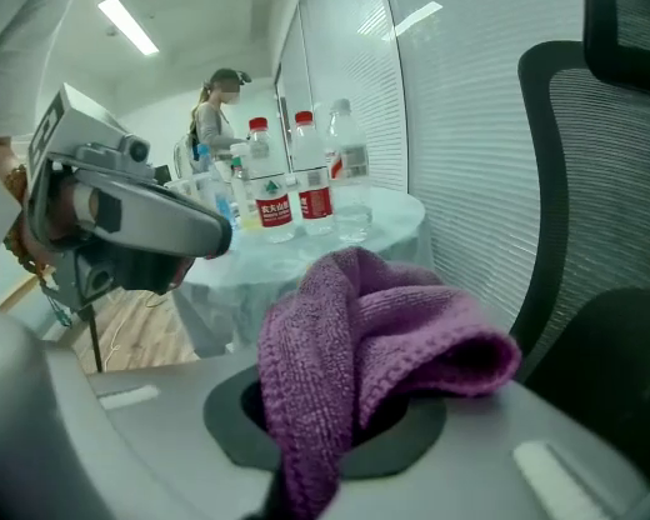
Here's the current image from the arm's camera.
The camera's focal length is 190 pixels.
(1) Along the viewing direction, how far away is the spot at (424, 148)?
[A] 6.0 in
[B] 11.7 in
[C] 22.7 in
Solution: C
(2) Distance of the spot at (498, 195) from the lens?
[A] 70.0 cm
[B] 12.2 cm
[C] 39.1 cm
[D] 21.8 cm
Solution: C
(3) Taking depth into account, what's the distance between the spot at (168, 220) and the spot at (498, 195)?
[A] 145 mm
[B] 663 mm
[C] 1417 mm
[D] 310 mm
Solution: B
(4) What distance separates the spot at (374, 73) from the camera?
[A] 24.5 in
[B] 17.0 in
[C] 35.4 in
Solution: A
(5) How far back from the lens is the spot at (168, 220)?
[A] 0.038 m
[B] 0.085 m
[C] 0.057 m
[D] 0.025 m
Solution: B
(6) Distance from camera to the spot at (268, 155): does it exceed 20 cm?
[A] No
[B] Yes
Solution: B
